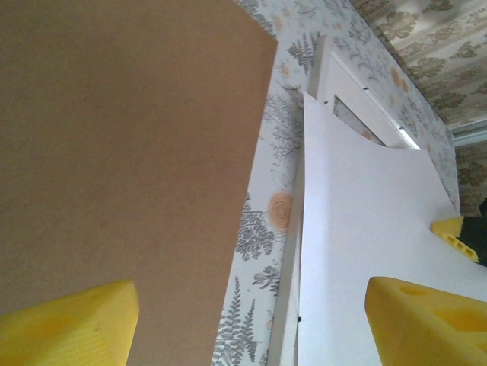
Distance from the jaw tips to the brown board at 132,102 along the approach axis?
~5.8in
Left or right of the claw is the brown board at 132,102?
Left
